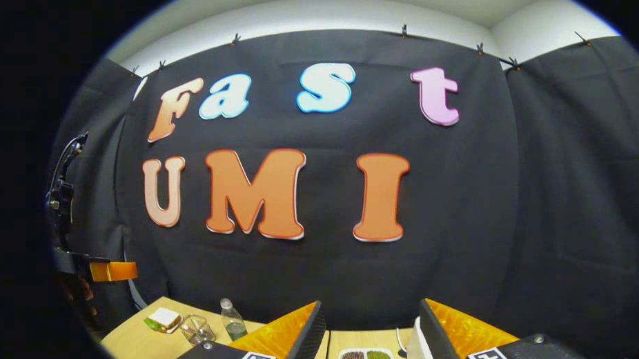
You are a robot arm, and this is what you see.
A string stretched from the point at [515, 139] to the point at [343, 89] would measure 63.8 centimetres.
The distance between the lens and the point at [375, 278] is 59.0 centimetres.
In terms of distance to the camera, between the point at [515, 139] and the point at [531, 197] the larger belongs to the point at [515, 139].
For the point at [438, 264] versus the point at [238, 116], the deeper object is the point at [238, 116].
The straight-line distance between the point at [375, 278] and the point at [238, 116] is 72.5 centimetres.
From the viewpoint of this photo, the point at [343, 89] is 64.5 centimetres away.
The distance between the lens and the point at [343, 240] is 59.9 centimetres.
